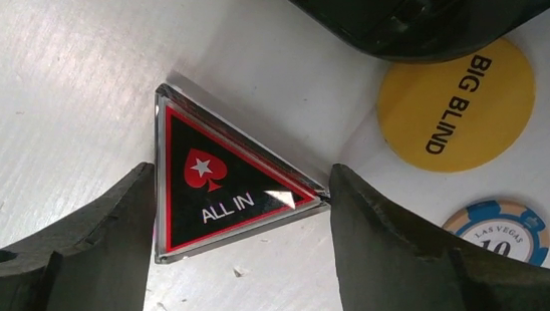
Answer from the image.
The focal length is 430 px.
Tell me the distance between the camera and the spot at 453,120.
Answer:
Approximately 14.1 cm.
Tell me the distance between the camera and the spot at 549,154.
Answer:
Approximately 15.0 cm.
Tell me the distance between the camera and the spot at 354,32.
Answer:
Approximately 11.6 cm.
Tell me the distance between the camera and the spot at 63,47.
Answer:
Approximately 13.5 cm.
Tell me the distance between the camera and the spot at 508,214.
Answer:
Approximately 16.0 cm.
Tell me the distance between the camera and the spot at 86,132.
Answer:
Approximately 14.8 cm.
Give me the depth of the spot at 55,195.
Answer:
Maybe 16.1 cm.
Compute the norm of the vector from the spot at 508,214 to the spot at 86,132.
Answer:
Straight line: 15.2 cm.
